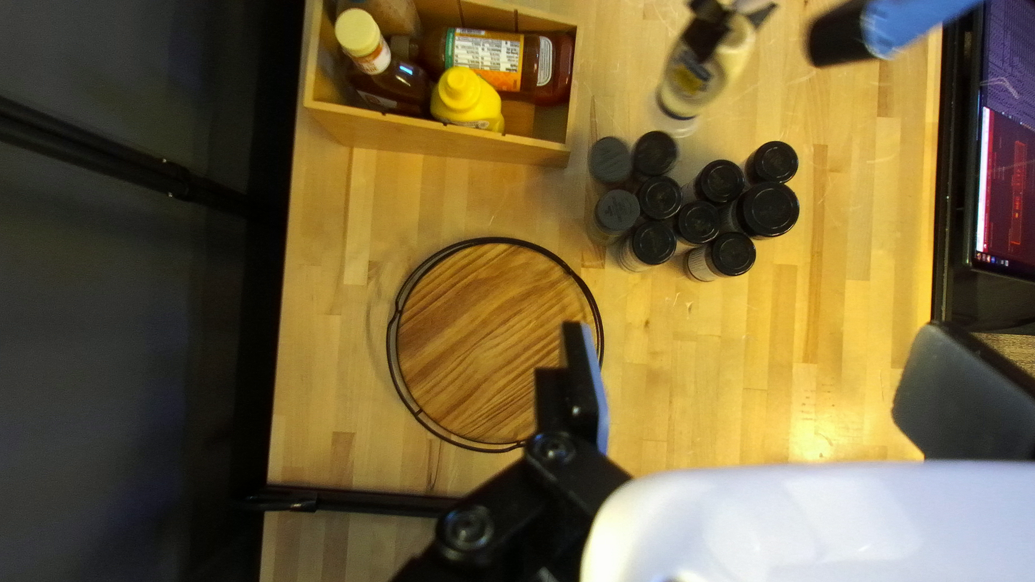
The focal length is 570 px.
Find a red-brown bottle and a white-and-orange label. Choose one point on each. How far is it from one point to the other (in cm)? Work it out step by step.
Red-brown bottle: pixel (545, 67), depth ≈ 61.8 cm
White-and-orange label: pixel (485, 54), depth ≈ 56.7 cm
Difference across the image ≈ 6.3 cm
Depth difference = 61.8 - 56.7 = 5.1 cm
Total distance = √(difference across the image² + depth difference²) = √(6.3² + 5.1²) = 8.1 cm
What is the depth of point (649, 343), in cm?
66.7
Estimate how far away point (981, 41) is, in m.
0.653
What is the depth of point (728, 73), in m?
0.465
